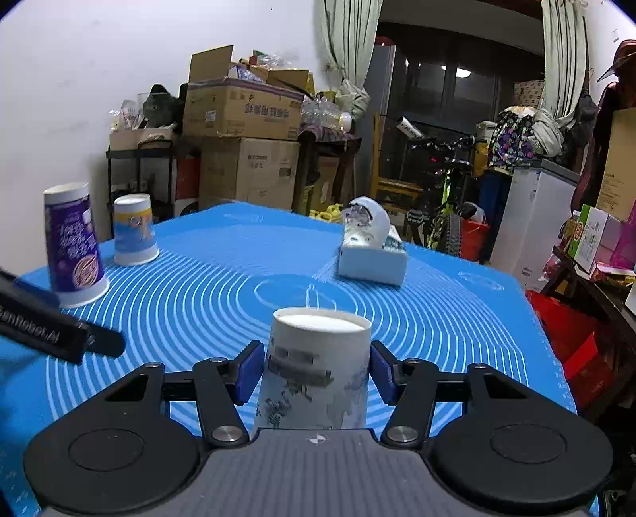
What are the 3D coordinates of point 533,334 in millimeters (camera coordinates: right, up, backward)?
(306, -77, -333)

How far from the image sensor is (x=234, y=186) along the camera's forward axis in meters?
1.110

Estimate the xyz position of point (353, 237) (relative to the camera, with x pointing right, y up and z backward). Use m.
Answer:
(0.051, 0.058, -0.405)

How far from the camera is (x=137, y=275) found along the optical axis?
0.338 meters

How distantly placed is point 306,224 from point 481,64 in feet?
10.887

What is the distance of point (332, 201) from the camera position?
200.3 centimetres

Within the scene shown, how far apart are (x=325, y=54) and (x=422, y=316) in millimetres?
2355

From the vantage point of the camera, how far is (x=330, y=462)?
1.93 inches

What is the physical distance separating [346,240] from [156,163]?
3.880 ft

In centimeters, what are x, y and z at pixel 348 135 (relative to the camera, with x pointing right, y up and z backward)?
(20.2, 91.6, -172.1)

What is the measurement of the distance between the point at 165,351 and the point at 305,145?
52.63 inches

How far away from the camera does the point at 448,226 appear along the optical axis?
32.46 inches

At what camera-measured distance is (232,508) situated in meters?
0.036

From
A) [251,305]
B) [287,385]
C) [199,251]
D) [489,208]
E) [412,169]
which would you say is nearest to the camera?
[287,385]

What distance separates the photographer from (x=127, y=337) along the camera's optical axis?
9.17 inches

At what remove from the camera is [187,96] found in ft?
3.215

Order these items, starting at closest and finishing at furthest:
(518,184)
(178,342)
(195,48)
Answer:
(178,342)
(195,48)
(518,184)

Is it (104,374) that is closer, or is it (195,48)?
(104,374)

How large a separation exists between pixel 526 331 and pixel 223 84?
3.734 ft

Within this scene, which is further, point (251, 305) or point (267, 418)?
point (251, 305)

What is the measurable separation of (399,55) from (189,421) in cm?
327.6

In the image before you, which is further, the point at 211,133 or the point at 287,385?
the point at 211,133

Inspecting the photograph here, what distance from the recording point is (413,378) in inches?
3.28
